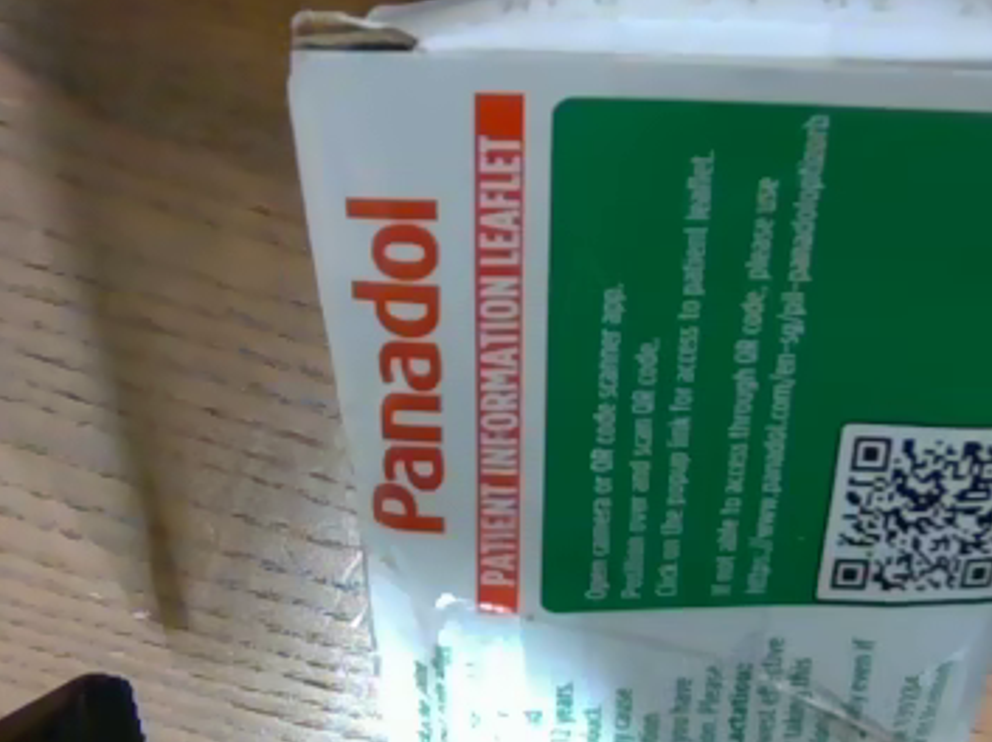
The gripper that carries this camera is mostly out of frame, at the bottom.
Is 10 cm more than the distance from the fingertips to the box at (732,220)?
Yes
